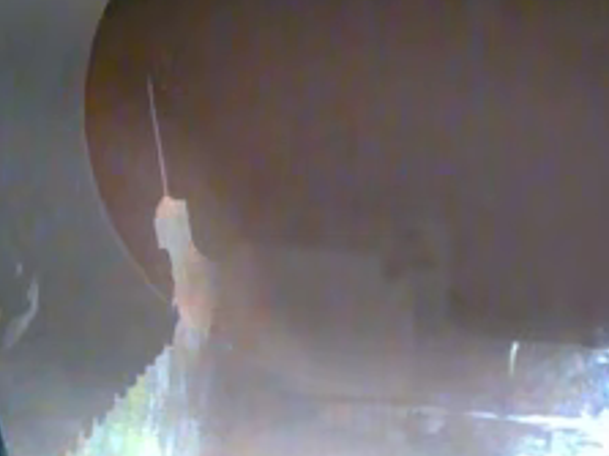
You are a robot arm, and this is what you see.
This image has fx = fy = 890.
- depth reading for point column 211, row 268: 8.0 centimeters
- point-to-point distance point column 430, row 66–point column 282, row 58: 1.1 centimeters
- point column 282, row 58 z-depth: 6.8 centimeters
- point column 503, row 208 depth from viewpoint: 7.3 centimeters
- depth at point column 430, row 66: 6.7 centimeters
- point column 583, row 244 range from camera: 7.4 centimeters
